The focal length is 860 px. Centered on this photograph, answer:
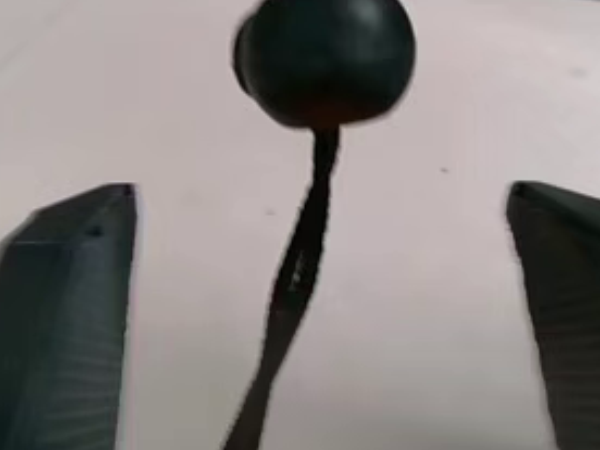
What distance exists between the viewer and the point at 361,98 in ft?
0.284

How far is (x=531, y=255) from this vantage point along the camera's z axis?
102 mm

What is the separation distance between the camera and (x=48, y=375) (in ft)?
0.224

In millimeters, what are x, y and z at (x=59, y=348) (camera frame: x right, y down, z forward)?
(-20, 10, 71)

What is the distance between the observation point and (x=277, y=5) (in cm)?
8.6

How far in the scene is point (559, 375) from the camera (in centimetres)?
9.2

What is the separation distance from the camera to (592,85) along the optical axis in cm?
46.0

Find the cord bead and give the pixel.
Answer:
(322, 51)

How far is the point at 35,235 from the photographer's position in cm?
8.3

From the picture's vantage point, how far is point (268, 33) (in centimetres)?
8.6
